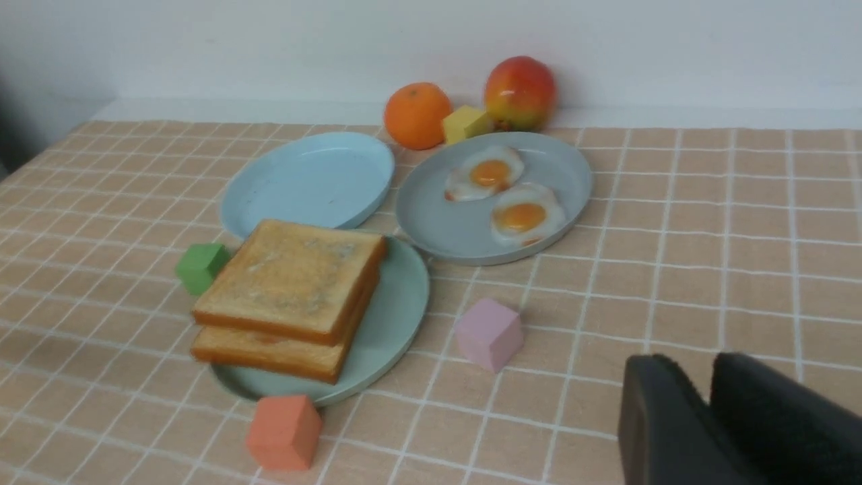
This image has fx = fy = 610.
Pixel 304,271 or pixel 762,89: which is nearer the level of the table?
It's pixel 762,89.
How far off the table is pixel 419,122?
Its height is 0.036 meters.
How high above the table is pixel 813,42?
Its height is 0.064 meters.
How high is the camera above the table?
It's 0.367 meters up.
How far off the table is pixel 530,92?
It's 0.053 meters up.
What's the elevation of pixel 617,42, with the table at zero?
It's 0.071 meters up.
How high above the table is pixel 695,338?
It's 0.000 meters up.
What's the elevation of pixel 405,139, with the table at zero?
Its height is 0.018 meters.
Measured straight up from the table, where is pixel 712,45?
Its height is 0.064 meters.
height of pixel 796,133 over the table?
Its height is 0.000 meters.
